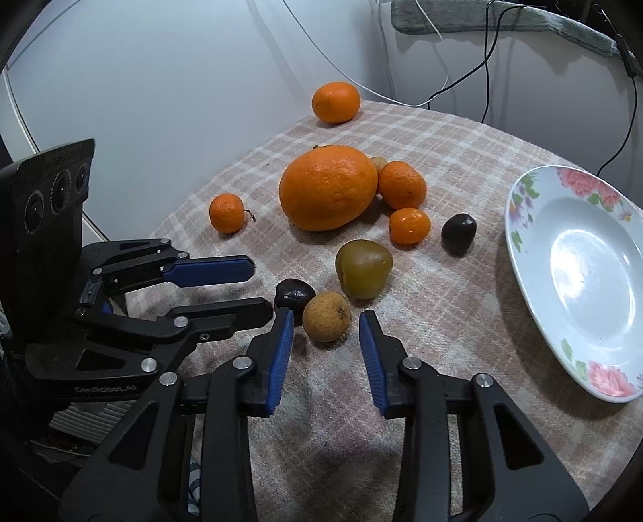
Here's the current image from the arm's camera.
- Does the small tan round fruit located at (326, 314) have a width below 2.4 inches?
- Yes.
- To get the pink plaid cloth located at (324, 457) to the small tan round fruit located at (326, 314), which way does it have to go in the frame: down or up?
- Up.
